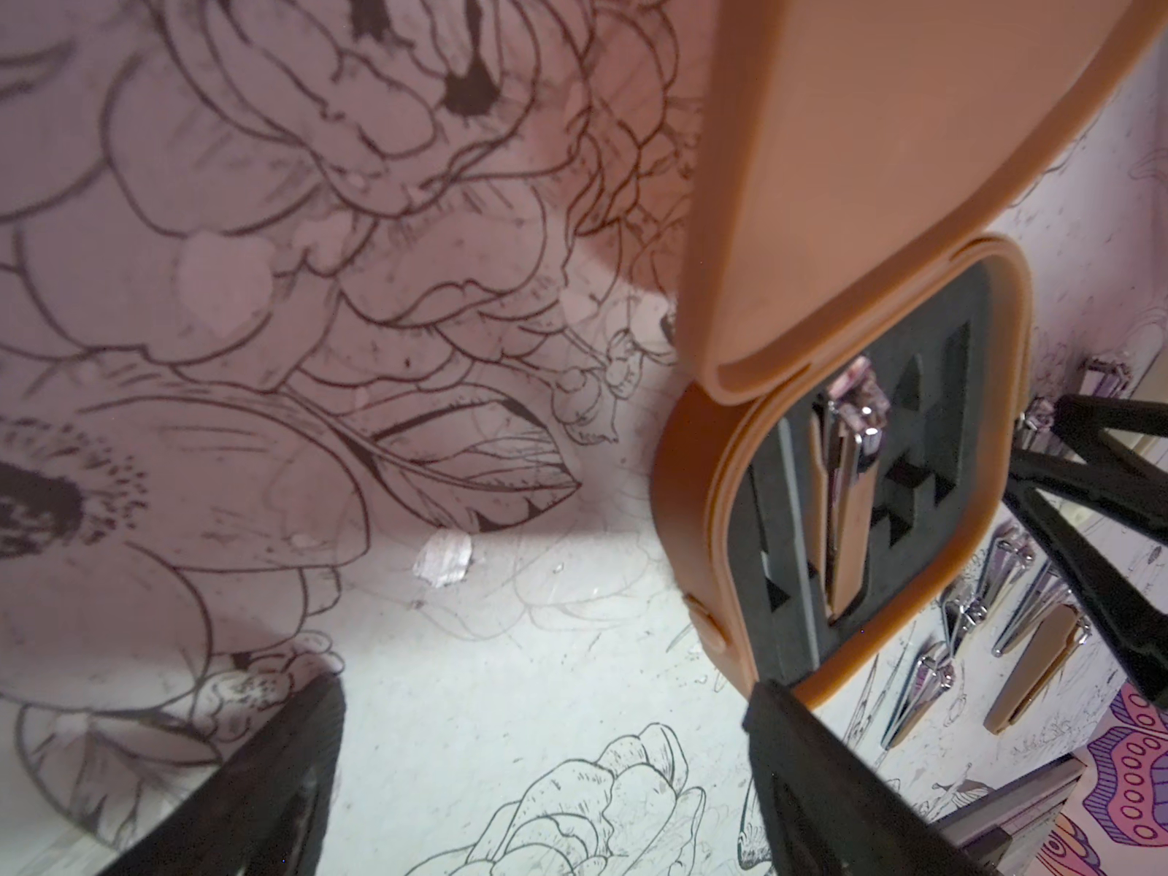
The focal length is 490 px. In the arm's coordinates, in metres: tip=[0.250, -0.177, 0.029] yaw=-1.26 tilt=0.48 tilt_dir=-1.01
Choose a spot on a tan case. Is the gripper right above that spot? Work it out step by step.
Tan case: pixel (691, 504)
Going straight down, the gripper lands at: (509, 639)
Error right in the picture ≈ 0.034 m
Error up in the picture ≈ 0.032 m
Picture right, in the arm's axes = (cos(yaw), sin(yaw)) = (cos(-1.26), sin(-1.26)) = (0.306, -0.952)
Picture up, in the arm's axes = (-sin(yaw), cos(yaw)) = (0.952, 0.306)
Move = error right * picture right + error up * picture up = 0.034 * (0.306, -0.952) + 0.032 * (0.952, 0.306) = (0.041, -0.023) m
New position = tip + move = (0.250, -0.177) + (0.041, -0.023) = (0.291, -0.200) m
Length of the move = sqrt(0.041^2 + (-0.023)^2) = 0.047 m
Lined up (within 0.02 m)? 0.047 >= 0.02, so no
